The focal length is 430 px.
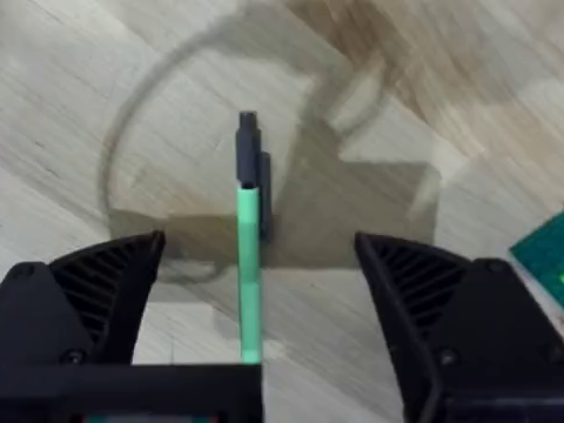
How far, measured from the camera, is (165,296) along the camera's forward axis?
0.738 feet

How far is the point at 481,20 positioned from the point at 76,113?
17.5cm

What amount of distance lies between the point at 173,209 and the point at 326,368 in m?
0.12

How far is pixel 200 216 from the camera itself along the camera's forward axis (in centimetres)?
20.7

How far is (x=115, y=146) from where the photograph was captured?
0.637 ft

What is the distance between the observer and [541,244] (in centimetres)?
20.8

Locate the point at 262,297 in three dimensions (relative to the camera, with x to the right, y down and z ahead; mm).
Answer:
(-10, 45, 224)

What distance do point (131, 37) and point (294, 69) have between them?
0.07m

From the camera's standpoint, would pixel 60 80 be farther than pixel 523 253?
No

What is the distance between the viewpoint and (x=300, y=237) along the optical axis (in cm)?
21.0

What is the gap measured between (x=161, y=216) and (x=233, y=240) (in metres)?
0.04

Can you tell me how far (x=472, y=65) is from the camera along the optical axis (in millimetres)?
180

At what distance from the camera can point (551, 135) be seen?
0.19m

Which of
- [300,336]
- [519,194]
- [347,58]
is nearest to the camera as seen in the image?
[347,58]

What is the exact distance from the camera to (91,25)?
175mm

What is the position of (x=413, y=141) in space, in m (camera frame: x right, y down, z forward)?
(0.057, -0.031, 0.192)

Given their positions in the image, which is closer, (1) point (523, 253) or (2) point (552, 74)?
(2) point (552, 74)

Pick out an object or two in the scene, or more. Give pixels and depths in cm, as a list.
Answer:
- green pen (248, 252): 20.4 cm
